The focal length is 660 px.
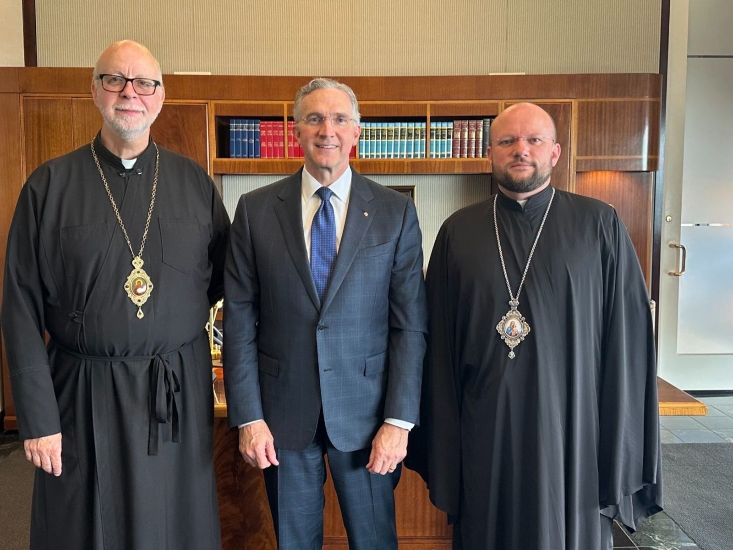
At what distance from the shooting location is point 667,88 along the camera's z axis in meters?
5.19

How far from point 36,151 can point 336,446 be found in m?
3.55

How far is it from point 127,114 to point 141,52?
0.18 metres

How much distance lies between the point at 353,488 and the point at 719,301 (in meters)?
4.71

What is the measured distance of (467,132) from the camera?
4.62 metres

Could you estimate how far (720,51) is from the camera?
5.30m

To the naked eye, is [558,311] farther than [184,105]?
No

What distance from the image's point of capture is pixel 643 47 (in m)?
5.14

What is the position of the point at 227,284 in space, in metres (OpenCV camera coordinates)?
(-0.38, 0.03, 1.81)

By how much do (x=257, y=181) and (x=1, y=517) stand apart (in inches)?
114

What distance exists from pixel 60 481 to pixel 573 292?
149cm

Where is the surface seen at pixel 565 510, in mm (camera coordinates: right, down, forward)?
(577, 683, 1924)

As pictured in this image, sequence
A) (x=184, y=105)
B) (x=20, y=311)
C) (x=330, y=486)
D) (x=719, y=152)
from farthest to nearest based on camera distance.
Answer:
(x=719, y=152)
(x=184, y=105)
(x=330, y=486)
(x=20, y=311)

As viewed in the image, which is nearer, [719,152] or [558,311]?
[558,311]

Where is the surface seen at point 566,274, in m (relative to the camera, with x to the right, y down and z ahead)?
(0.57, 0.00, 1.90)

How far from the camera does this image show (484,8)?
5.08 metres

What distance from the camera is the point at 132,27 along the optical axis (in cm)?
497

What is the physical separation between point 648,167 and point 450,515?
348cm

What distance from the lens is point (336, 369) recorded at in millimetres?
1763

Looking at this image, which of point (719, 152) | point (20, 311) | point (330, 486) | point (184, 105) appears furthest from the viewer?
point (719, 152)

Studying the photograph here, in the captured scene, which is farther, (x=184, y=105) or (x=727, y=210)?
(x=727, y=210)

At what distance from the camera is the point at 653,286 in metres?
5.32

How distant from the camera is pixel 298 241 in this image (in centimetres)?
177
